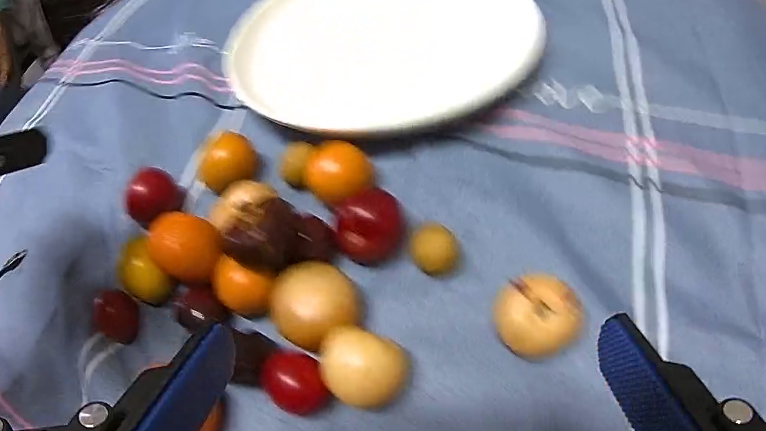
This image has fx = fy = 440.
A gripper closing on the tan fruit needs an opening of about 0.04 m.
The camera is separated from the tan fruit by 0.19 m.
